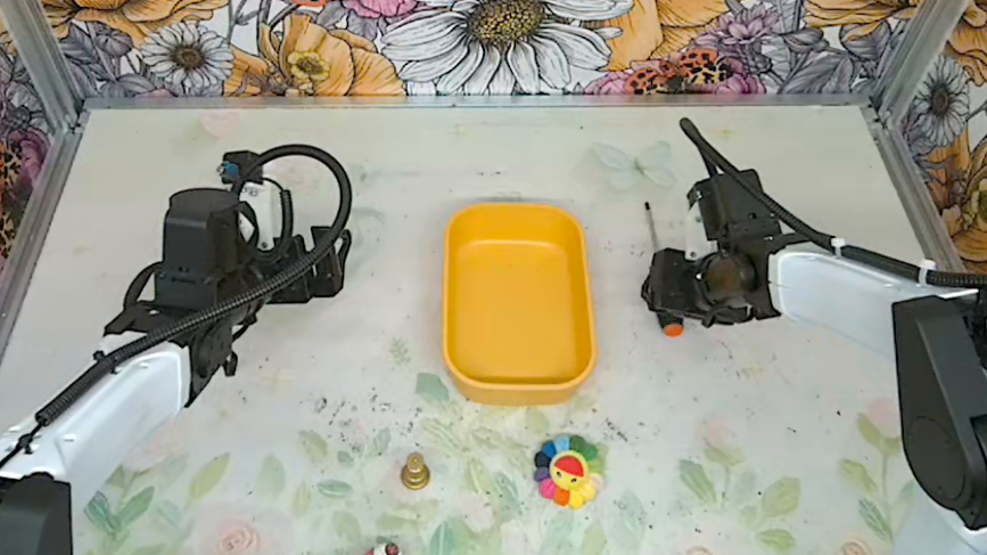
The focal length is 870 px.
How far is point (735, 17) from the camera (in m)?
1.177
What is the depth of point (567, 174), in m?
1.166
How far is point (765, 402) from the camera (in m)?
0.953
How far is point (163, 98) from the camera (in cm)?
127.7
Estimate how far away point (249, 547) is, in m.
0.850
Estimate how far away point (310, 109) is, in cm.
125.6
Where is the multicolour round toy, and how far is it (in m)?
(568, 472), 0.885 m
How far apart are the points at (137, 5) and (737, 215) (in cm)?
81.3
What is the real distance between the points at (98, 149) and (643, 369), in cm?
78.1
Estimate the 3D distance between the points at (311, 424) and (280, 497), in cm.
8.1
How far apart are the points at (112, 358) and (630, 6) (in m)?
0.825
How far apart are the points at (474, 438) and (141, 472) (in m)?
0.347
